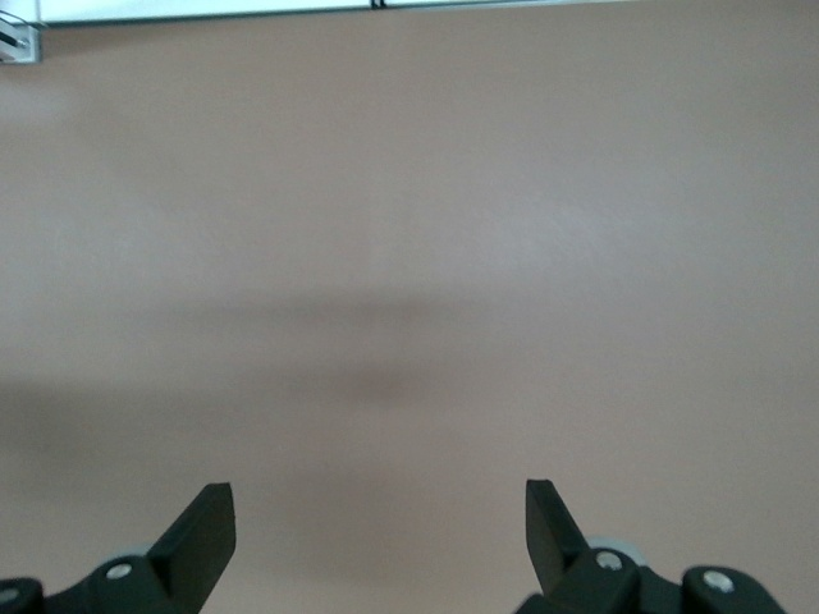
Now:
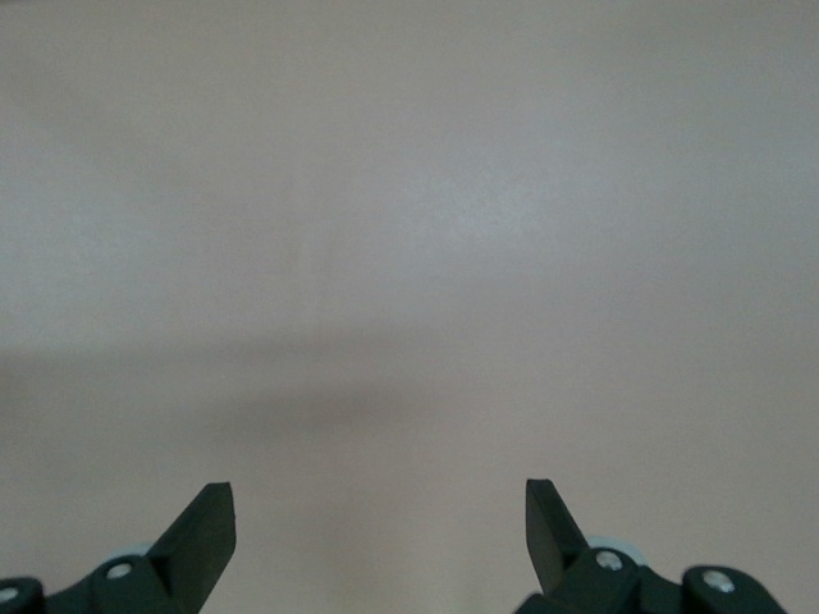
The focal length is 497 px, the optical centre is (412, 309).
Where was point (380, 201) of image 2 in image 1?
[464, 273]
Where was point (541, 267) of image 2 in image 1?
[645, 360]
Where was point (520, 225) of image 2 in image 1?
[623, 310]
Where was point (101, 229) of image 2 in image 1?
[167, 284]
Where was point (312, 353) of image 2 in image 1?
[378, 434]
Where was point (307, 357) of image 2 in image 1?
[372, 437]
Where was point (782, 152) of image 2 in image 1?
out of view
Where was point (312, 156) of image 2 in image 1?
[392, 220]
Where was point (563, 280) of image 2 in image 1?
[670, 377]
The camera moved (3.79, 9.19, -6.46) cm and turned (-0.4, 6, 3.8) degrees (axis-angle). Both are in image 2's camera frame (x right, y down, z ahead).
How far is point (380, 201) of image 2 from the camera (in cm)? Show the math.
In image 1: (464, 273)
Lens distortion: small
Without the rotation = (464, 273) rotated by (0.4, -6, -3.8) degrees = (409, 268)
Parallax in y = 268 - 201 = 67 px
Pixels from centre = 268 - 309 = -41 px
Depth = (focal length * move down - pixels from centre * move ahead) / parallax = (497 * 9.19 - (-41) * (-6.46)) / 67 = (4567.43 - 264.86) / 67 = 4302.57 / 67 = 64.2 cm
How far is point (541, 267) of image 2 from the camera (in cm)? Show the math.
In image 1: (645, 360)
Lens distortion: small
Without the rotation = (645, 360) rotated by (0.4, -6, -3.8) degrees = (587, 341)
Parallax in y = 341 - 267 = 74 px
Pixels from centre = 341 - 309 = 32 px
Depth = (focal length * move down - pixels from centre * move ahead) / parallax = (497 * 9.19 - 32 * (-6.46)) / 74 = (4567.43 - (-206.72)) / 74 = 4774.15 / 74 = 64.5 cm
